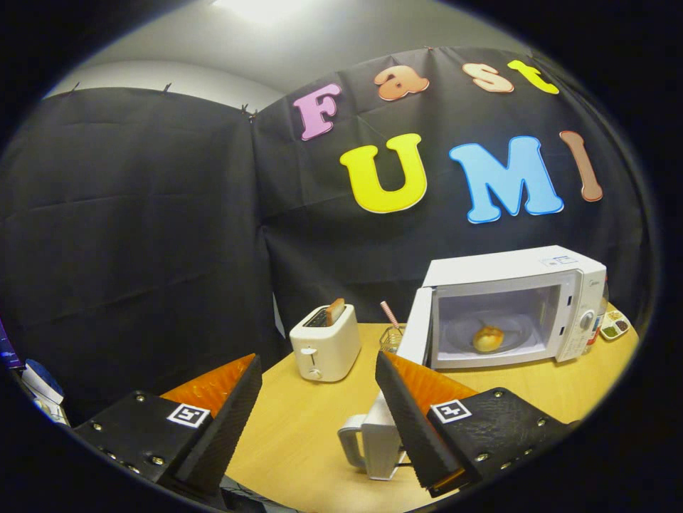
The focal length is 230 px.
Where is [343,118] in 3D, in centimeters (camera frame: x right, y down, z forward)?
(2.6, -65.2, 80.4)

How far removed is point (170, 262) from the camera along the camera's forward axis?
617 mm

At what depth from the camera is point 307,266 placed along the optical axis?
942 mm

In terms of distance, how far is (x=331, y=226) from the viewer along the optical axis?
0.882 meters

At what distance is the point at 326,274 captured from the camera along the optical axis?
35.91 inches

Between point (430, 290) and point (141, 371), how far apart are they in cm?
86.2

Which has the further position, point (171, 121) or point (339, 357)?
point (171, 121)

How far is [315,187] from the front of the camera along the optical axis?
0.892 m

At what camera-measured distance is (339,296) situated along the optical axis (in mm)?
900

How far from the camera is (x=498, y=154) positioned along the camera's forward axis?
56.1cm

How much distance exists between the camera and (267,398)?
430mm

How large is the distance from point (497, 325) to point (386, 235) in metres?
0.495

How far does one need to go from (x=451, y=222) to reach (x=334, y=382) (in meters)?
0.636

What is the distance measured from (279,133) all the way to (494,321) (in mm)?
1191

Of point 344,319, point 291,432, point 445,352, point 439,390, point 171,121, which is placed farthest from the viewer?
point 171,121

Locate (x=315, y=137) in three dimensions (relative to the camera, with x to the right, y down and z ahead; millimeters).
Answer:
(-97, -586, 871)

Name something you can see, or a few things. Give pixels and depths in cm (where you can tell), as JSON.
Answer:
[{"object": "wooden worktop", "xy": [526, 388]}, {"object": "toaster", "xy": [325, 343], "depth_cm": 45.0}, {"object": "white microwave", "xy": [515, 306], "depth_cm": 50.7}]

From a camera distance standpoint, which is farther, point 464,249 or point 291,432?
point 464,249
